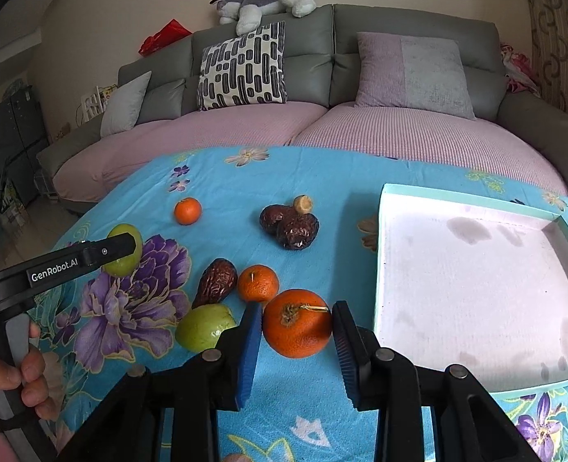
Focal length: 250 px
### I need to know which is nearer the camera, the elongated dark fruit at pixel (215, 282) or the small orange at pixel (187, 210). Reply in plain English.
When the elongated dark fruit at pixel (215, 282) and the small orange at pixel (187, 210) are compared by distance to the camera, the closer is the elongated dark fruit.

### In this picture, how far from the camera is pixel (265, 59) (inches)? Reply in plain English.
Pixel (265, 59) lies at roughly 31.8 inches from the camera.

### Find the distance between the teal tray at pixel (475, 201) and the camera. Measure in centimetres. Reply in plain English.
The camera sees the teal tray at pixel (475, 201) at a depth of 24.1 centimetres.

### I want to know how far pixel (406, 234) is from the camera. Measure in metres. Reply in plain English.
The distance from the camera to pixel (406, 234) is 0.247 metres.

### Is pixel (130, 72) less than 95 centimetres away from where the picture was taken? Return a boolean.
false

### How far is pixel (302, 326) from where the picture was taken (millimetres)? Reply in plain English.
In this image, the depth of pixel (302, 326) is roughly 108 millimetres.

